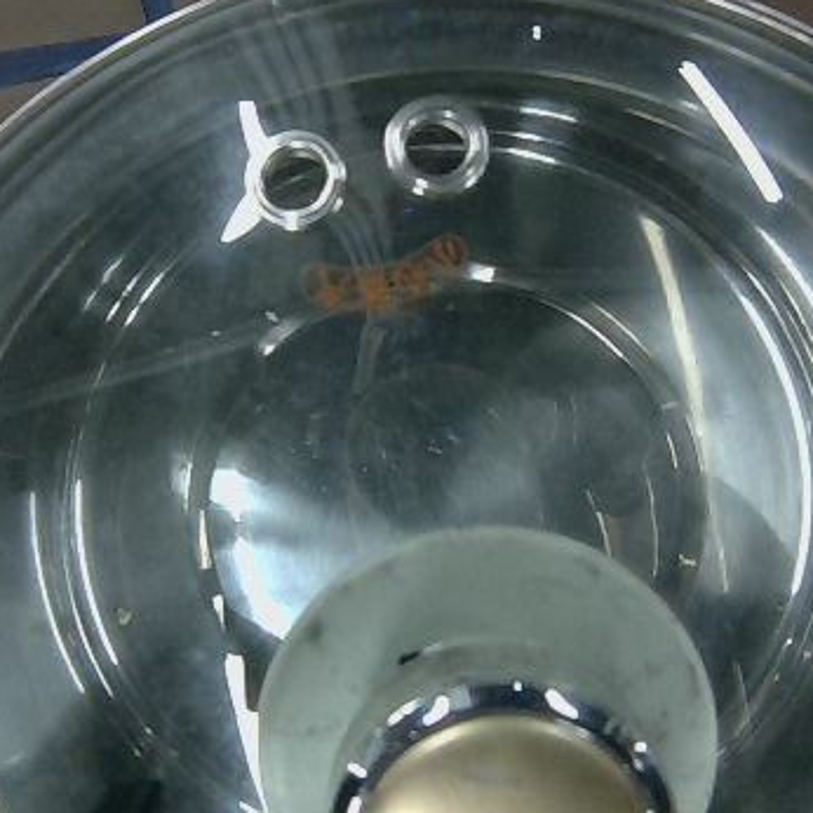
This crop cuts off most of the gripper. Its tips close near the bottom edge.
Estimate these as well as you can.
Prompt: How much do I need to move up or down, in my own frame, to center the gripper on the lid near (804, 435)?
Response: 1.6 inches up

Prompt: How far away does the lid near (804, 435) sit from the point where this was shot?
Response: Approximately 10.3 inches

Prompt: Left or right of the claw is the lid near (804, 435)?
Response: Right

